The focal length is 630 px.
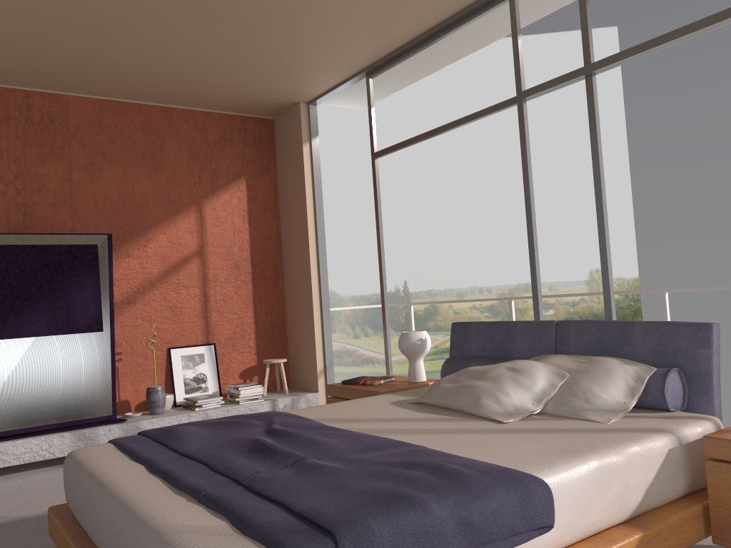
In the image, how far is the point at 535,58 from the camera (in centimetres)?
2295

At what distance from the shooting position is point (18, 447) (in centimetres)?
471

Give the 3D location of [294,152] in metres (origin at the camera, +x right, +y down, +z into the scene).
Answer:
(-0.72, -1.24, 6.44)

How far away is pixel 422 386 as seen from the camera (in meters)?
4.15

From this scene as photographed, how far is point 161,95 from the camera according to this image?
19.3ft

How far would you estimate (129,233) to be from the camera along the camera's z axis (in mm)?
5842

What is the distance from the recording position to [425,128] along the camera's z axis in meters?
23.2

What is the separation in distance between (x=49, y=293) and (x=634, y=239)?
69.5ft

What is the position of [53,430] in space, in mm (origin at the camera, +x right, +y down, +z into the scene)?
(-2455, 1232, 4976)

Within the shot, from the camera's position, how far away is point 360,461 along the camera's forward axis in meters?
2.12

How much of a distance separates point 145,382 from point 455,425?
3925 mm

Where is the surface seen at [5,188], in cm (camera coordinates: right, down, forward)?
(-301, -71, 529)

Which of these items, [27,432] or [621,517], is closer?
[621,517]

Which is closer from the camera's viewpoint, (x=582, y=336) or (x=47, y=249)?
(x=582, y=336)

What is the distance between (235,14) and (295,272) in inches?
110

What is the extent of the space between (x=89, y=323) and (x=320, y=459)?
12.0 ft

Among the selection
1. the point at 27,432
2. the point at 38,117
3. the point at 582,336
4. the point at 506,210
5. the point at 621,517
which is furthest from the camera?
the point at 506,210

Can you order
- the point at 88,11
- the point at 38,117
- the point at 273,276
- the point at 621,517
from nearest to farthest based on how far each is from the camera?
the point at 621,517 → the point at 88,11 → the point at 38,117 → the point at 273,276

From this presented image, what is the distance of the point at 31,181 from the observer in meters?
5.41

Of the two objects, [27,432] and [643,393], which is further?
[27,432]

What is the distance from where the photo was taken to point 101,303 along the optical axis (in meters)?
5.26

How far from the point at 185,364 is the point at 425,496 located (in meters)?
4.69

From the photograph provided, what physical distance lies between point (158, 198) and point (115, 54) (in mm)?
1501
